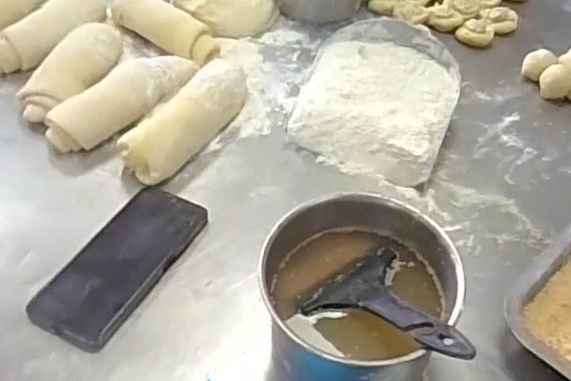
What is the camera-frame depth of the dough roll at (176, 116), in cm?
70.3
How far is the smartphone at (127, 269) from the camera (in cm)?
57.4
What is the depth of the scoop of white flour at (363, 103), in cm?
74.6
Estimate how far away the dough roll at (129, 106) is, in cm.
71.7
